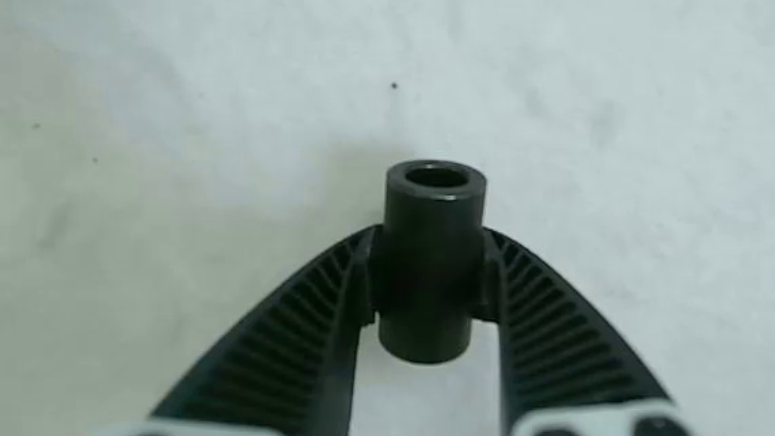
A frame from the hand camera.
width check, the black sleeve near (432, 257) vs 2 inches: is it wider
nope
